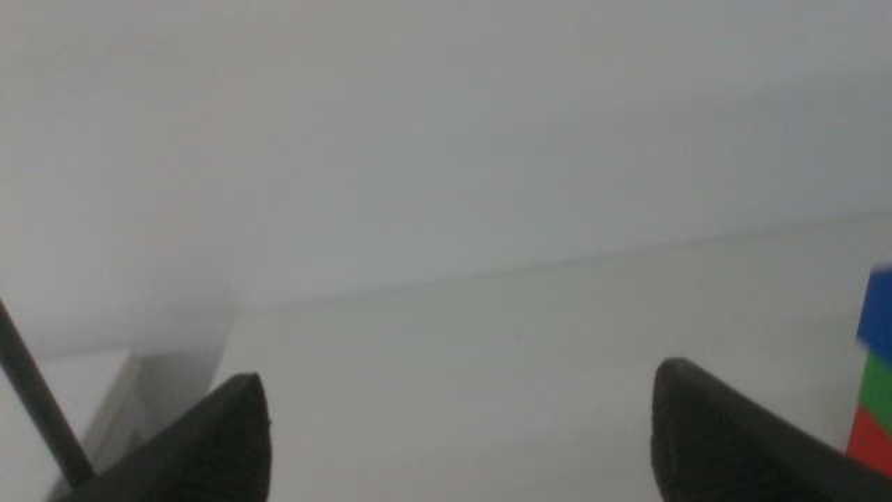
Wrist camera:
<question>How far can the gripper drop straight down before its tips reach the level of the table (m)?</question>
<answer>0.276m</answer>
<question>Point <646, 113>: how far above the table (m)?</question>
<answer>0.154m</answer>
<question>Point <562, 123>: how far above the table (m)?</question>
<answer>0.159m</answer>
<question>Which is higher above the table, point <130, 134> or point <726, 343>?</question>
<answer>Point <130, 134></answer>
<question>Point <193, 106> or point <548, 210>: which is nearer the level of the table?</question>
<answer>Point <548, 210></answer>
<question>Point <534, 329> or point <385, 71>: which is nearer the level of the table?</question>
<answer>Point <534, 329></answer>
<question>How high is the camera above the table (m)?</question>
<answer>0.358m</answer>
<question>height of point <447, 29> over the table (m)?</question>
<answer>0.268m</answer>
